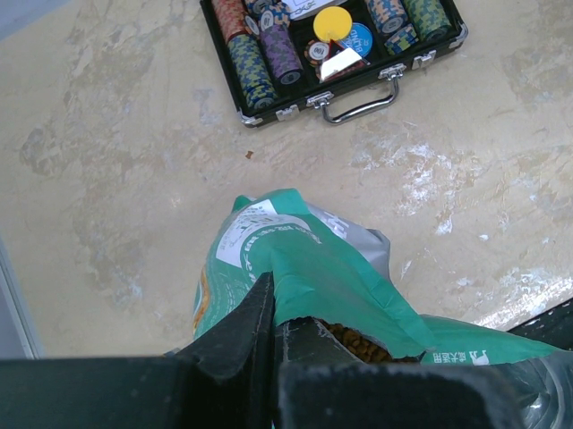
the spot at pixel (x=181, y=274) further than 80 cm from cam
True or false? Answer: false
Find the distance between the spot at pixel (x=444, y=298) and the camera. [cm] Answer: 45.6 cm
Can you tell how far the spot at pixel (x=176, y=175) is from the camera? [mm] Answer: 530 mm
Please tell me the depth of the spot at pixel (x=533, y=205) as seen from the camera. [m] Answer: 0.454 m
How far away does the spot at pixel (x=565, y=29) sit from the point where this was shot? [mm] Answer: 476 mm
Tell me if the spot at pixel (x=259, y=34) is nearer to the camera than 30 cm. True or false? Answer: false
